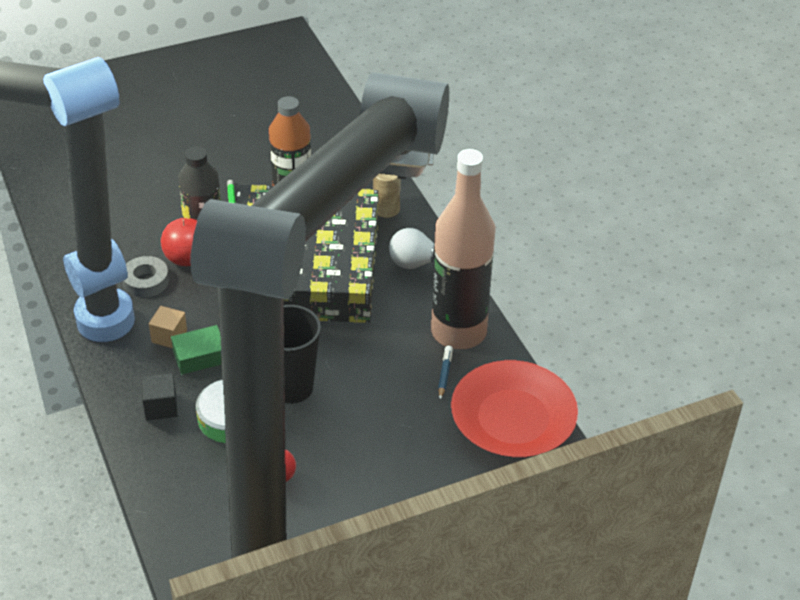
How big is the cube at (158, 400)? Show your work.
Actual size ≈ 5.6 cm
Endpoints: (156, 375), (161, 418)
Apparent size = √((161 − 156)² + (418 − 375)²) = 43 px
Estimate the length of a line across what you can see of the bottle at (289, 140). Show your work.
Actual size ≈ 5.8 cm
Endpoints: (270, 142), (310, 139)
Apparent size = √((310 − 270)² + (142 − 139)²) = 40 px
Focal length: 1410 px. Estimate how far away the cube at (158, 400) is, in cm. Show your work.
Depth = focal length × actual size / apparent size = 1410 × 5.6 / 43 = 183.6 cm
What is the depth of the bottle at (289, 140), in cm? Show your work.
Depth = focal length × actual size / apparent size = 1410 × 5.8 / 40 = 204.4 cm
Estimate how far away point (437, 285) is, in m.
1.839
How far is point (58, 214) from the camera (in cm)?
207.6
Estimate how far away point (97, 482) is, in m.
2.738
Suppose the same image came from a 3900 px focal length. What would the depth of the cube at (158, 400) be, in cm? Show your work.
Depth = focal length × actual size / apparent size = 3900 × 5.6 / 43 = 507.9 cm
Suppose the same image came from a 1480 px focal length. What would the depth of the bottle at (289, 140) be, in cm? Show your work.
Depth = focal length × actual size / apparent size = 1480 × 5.8 / 40 = 214.6 cm
